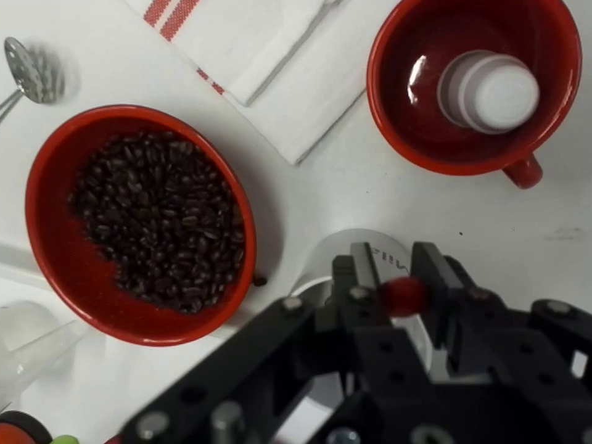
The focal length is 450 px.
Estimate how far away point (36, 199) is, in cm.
30.4
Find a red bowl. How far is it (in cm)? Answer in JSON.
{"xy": [143, 324], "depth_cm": 32.2}
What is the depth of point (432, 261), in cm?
15.0
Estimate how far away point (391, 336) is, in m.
0.102
